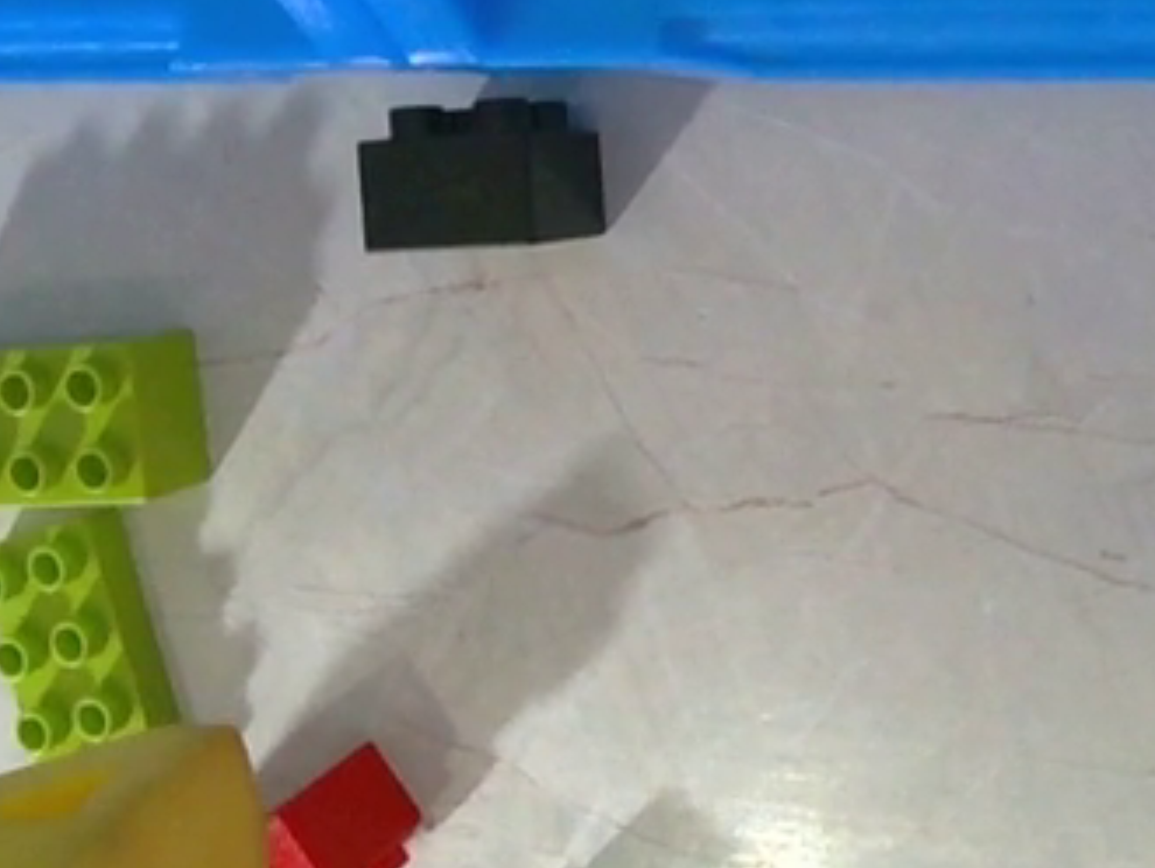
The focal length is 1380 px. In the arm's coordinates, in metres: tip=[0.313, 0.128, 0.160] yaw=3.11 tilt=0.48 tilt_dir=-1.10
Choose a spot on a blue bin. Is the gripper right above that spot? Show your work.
Blue bin: pixel (992, 12)
Spot straight below the gripper: (997, 446)
Offset right in the image ≈ 0.006 m
Offset up in the image ≈ 0.065 m
Image right, in the arm's axes = (cos(yaw), sin(yaw)) = (cos(3.11), sin(3.11)) = (-1.000, 0.032)
Image up, in the arm's axes = (-sin(yaw), cos(yaw)) = (-0.032, -1.000)
Move = offset right × image right + offset up × image up = 0.006 × (-1.000, 0.032) + 0.065 × (-0.032, -1.000) = (-0.008, -0.065) m
Goal = tip + move = (0.313, 0.128) + (-0.008, -0.065) = (0.305, 0.063) m
Length of the move = √((-0.008)² + (-0.065)²) = 0.065 m
Lined up (within 0.02 m)? 0.065 ≥ 0.02, so no
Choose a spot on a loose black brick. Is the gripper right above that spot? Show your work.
Loose black brick: pixel (481, 180)
Spot straight below the gripper: (997, 446)
Offset right in the image ≈ -0.080 m
Offset up in the image ≈ 0.047 m
Image right, in the arm's axes = (cos(yaw), sin(yaw)) = (cos(3.11), sin(3.11)) = (-1.000, 0.032)
Image up, in the arm's axes = (-sin(yaw), cos(yaw)) = (-0.032, -1.000)
Move = offset right × image right + offset up × image up = -0.080 × (-1.000, 0.032) + 0.047 × (-0.032, -1.000) = (0.078, -0.050) m
Goal = tip + move = (0.313, 0.128) + (0.078, -0.050) = (0.391, 0.078) m
Length of the move = √(0.078² + (-0.050)²) = 0.093 m
Lined up (within 0.02 m)? 0.093 ≥ 0.02, so no
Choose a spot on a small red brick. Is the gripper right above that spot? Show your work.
Small red brick: pixel (344, 845)
Spot straight below the gripper: (997, 446)
Offset right in the image ≈ -0.119 m
Offset up in the image ≈ -0.075 m
Image right, in the arm's axes = (cos(yaw), sin(yaw)) = (cos(3.11), sin(3.11)) = (-1.000, 0.032)
Image up, in the arm's axes = (-sin(yaw), cos(yaw)) = (-0.032, -1.000)
Move = offset right × image right + offset up × image up = -0.119 × (-1.000, 0.032) + (-0.075) × (-0.032, -1.000) = (0.121, 0.071) m
Goal = tip + move = (0.313, 0.128) + (0.121, 0.071) = (0.434, 0.199) m
Length of the move = √(0.121² + 0.071²) = 0.140 m
Lined up (within 0.02 m)? 0.140 ≥ 0.02, so no
